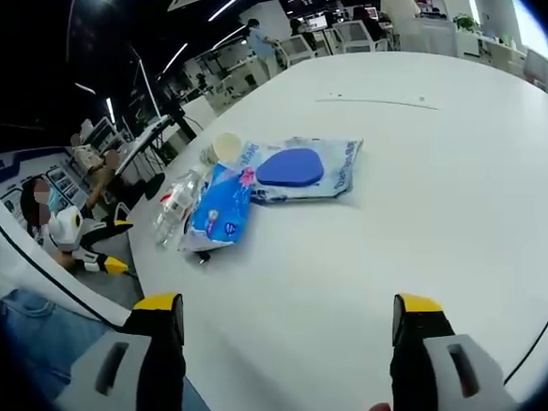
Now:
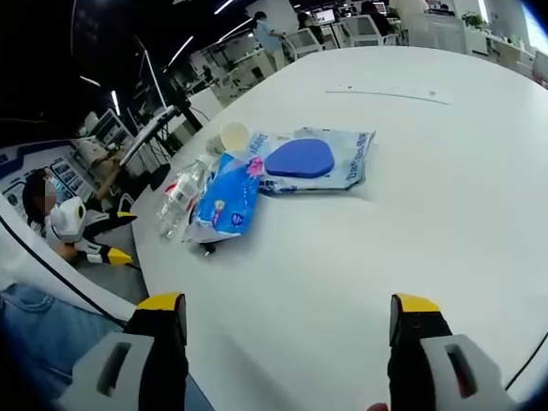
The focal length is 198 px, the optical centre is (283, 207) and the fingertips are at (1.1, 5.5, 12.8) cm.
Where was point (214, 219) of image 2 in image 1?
[208, 228]
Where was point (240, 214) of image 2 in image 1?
[233, 223]
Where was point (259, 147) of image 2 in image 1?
[251, 157]
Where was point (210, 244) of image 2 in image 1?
[205, 252]
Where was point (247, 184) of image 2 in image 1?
[239, 194]
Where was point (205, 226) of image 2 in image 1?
[199, 235]
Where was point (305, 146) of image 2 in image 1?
[295, 156]
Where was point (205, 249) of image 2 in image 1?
[200, 257]
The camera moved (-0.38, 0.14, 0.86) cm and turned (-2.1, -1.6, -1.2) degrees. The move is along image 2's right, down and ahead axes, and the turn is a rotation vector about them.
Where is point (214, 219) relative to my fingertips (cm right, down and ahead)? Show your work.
Match in image 1: (208, 228)
Lens distortion: small
With the camera's turn undone = (208, 228) rotated by (2.1, 1.6, 1.2) degrees = (214, 219)
Parallax in x = 214 - 214 = 0 px, too small to triangulate
Depth by eye ≈ 23.4 cm
Right of the camera ≈ -8.6 cm
Down from the camera ≈ 1.4 cm
From the fingertips = (right, down, depth) - fingertips = (-8.6, 1.4, 23.4) - (1.1, 5.5, 12.8) = (-9.7, -4.1, 10.6) cm
Between the fingers? no
